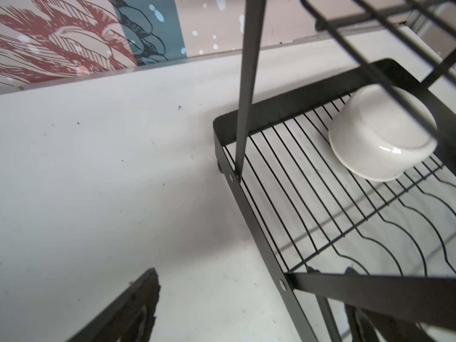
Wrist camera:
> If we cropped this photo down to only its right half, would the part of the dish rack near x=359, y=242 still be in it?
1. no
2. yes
2.
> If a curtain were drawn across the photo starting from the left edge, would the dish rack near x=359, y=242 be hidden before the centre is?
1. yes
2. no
2.
